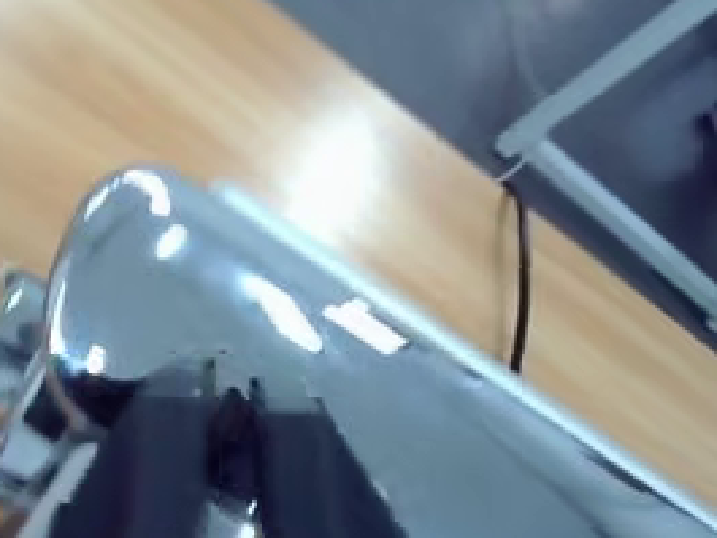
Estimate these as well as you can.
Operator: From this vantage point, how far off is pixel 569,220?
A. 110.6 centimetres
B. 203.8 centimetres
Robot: B
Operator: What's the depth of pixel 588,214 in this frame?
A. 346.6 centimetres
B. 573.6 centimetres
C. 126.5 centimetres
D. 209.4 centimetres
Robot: D
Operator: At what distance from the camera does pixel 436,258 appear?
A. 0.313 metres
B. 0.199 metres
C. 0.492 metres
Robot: C
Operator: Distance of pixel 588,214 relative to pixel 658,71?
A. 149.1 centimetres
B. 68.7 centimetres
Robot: B
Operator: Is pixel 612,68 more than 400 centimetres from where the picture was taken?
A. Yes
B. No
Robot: B
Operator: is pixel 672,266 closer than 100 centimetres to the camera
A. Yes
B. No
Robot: B
